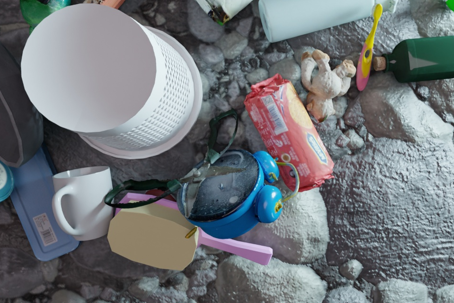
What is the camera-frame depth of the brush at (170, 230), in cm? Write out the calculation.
Opposite edges: (111, 219), (268, 263)
Actual size parallel to the image plane ≈ 22.8 cm
Apparent size = √((268 - 111)² + (263 - 219)²) = 163 px
Focal length ≈ 430 px
Depth = focal length × actual size / apparent size = 430 × 22.8 / 163 = 60.1 cm
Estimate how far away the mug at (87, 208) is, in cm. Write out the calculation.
Opposite edges: (83, 167), (82, 240)
Actual size parallel to the image plane ≈ 9.7 cm
Apparent size = √((83 - 82)² + (240 - 167)²) = 73 px
Depth = focal length × actual size / apparent size = 430 × 9.7 / 73 = 57.1 cm
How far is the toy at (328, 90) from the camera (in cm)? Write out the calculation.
Opposite edges: (319, 49), (319, 122)
Actual size parallel to the image plane ≈ 10.9 cm
Apparent size = 122 - 49 = 73 px
Depth = focal length × actual size / apparent size = 430 × 10.9 / 73 = 64.2 cm
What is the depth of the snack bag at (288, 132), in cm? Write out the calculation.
Opposite edges: (261, 81), (317, 187)
Actual size parallel to the image plane ≈ 17.4 cm
Apparent size = √((317 - 261)² + (187 - 81)²) = 120 px
Depth = focal length × actual size / apparent size = 430 × 17.4 / 120 = 62.3 cm
